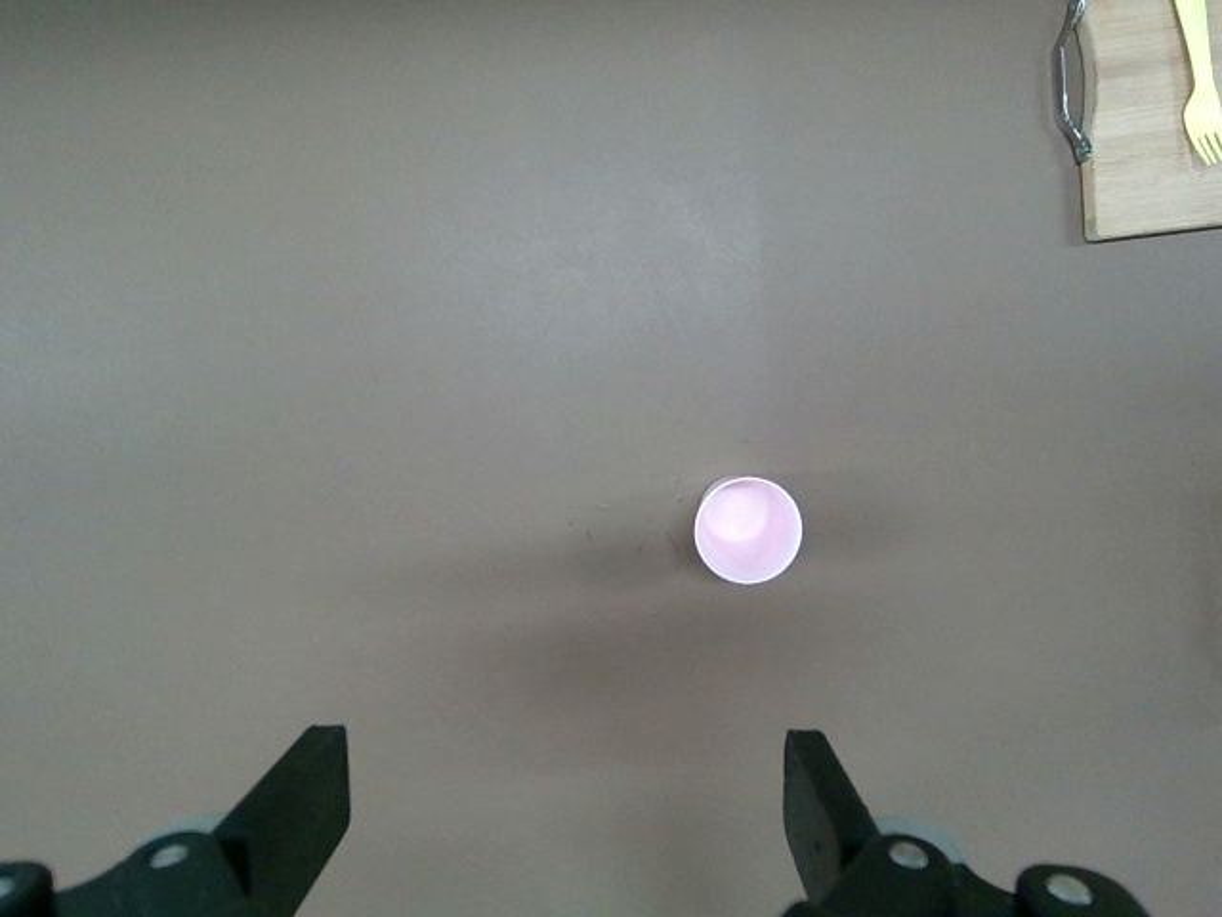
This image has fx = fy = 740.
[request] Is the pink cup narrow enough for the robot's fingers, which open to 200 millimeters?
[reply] yes
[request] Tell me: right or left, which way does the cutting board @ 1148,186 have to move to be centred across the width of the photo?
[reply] left
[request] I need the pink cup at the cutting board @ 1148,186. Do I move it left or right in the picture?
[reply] right
